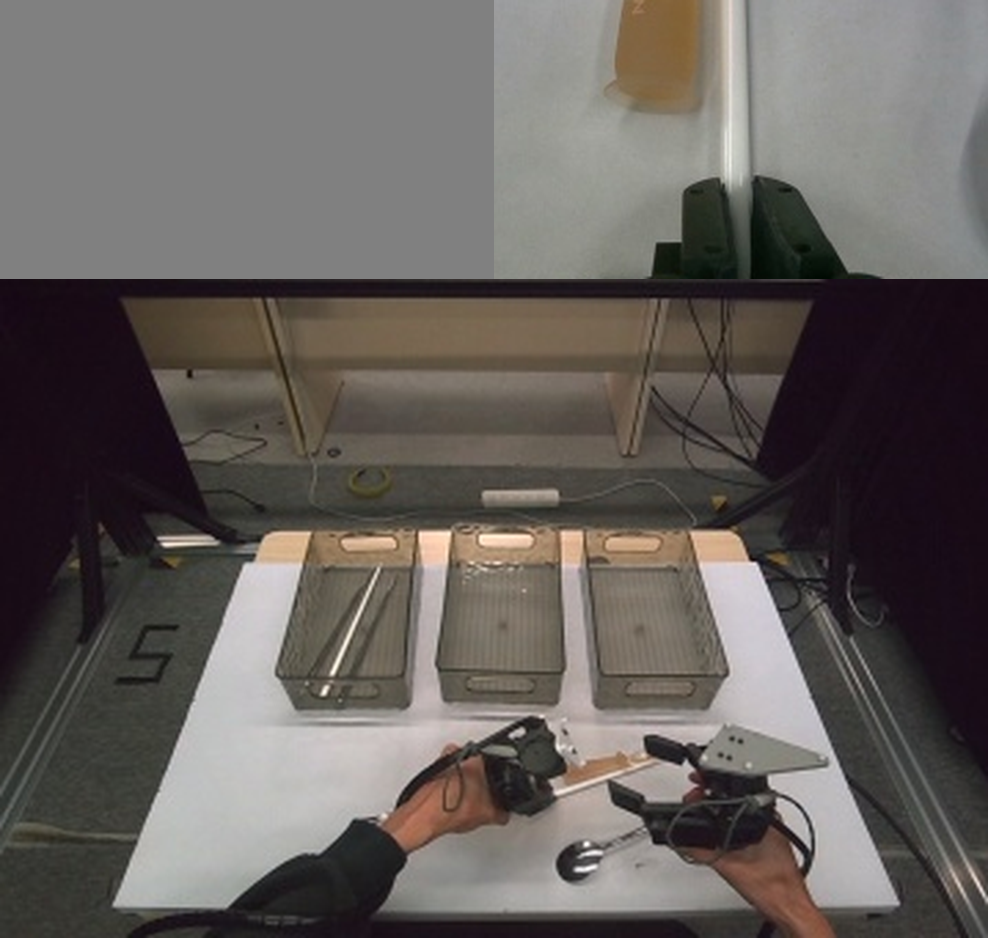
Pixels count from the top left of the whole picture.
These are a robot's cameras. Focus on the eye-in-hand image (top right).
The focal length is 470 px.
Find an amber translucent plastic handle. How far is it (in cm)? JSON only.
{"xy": [661, 22], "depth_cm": 10.5}
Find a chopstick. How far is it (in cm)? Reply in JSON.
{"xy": [736, 87], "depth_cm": 11.4}
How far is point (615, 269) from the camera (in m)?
0.111
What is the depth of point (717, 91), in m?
0.114
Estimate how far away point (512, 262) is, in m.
0.112
